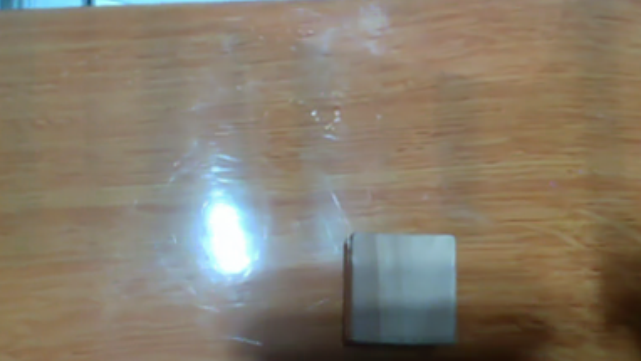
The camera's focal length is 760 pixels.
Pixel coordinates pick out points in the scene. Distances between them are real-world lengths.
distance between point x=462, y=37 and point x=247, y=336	116 millimetres
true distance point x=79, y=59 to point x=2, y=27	26 millimetres
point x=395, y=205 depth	239 millimetres
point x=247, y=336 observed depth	230 millimetres
